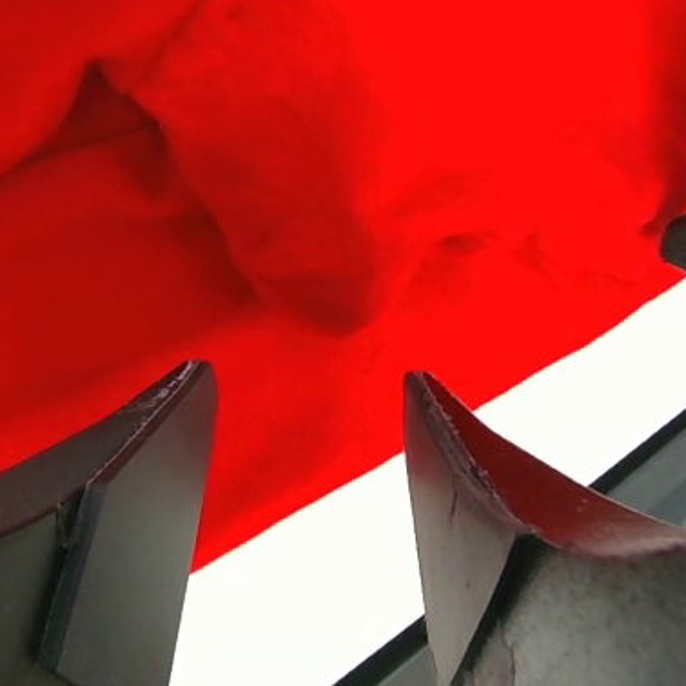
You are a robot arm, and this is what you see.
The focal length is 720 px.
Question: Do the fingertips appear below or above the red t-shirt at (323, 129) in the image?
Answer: below

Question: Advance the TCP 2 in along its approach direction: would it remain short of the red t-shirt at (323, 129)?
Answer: no

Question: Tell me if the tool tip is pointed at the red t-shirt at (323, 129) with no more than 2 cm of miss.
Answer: no

